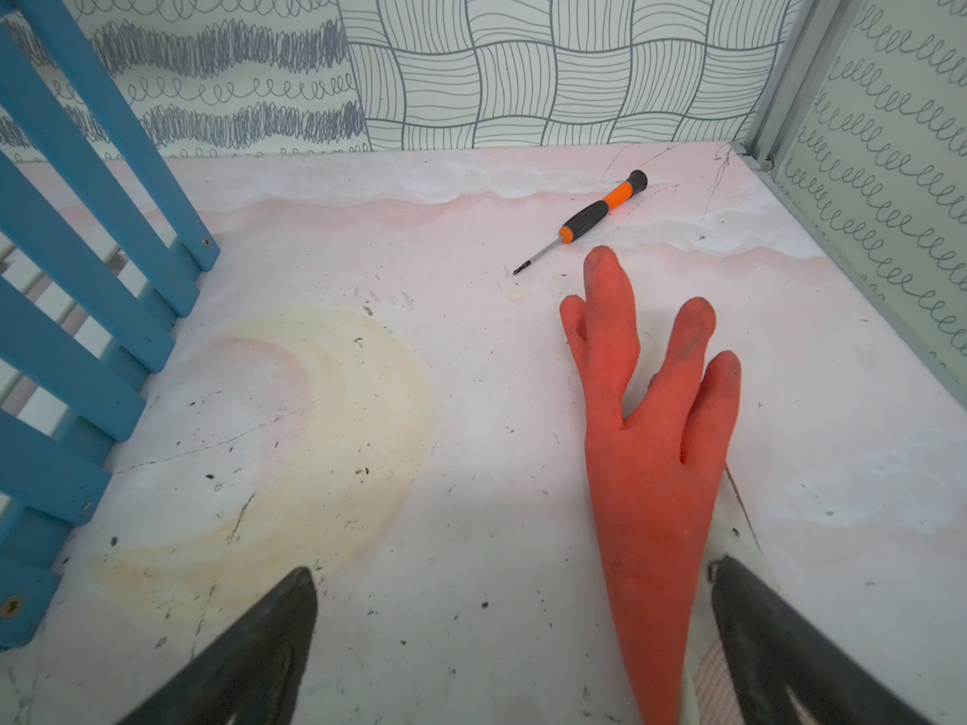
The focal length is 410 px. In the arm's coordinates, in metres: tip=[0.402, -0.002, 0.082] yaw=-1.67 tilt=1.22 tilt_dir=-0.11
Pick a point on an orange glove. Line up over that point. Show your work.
Orange glove: pixel (657, 454)
Spot straight below the gripper: (506, 645)
Offset right in the picture ≈ 0.056 m
Offset up in the picture ≈ 0.052 m
Picture right, in the arm's axes = (cos(yaw), sin(yaw)) = (cos(-1.67), sin(-1.67)) = (-0.099, -0.995)
Picture up, in the arm's axes = (-sin(yaw), cos(yaw)) = (0.995, -0.099)
Move = offset right × picture right + offset up × picture up = 0.056 × (-0.099, -0.995) + 0.052 × (0.995, -0.099) = (0.046, -0.061) m
Target = tip + move = (0.402, -0.002) + (0.046, -0.061) = (0.448, -0.063) m
Distance to move = √(0.046² + (-0.061)²) = 0.076 m
Lined up to begin with (within 0.02 m)? 0.076 ≥ 0.02, so no
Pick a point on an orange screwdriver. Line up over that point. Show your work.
Orange screwdriver: pixel (584, 220)
Spot straight below the gripper: (506, 645)
Offset right in the picture ≈ 0.052 m
Offset up in the picture ≈ 0.228 m
Picture right, in the arm's axes = (cos(yaw), sin(yaw)) = (cos(-1.67), sin(-1.67)) = (-0.099, -0.995)
Picture up, in the arm's axes = (-sin(yaw), cos(yaw)) = (0.995, -0.099)
Move = offset right × picture right + offset up × picture up = 0.052 × (-0.099, -0.995) + 0.228 × (0.995, -0.099) = (0.222, -0.074) m
Target = tip + move = (0.402, -0.002) + (0.222, -0.074) = (0.624, -0.076) m
Distance to move = √(0.222² + (-0.074)²) = 0.234 m
Lined up to begin with (within 0.02 m)? 0.234 ≥ 0.02, so no
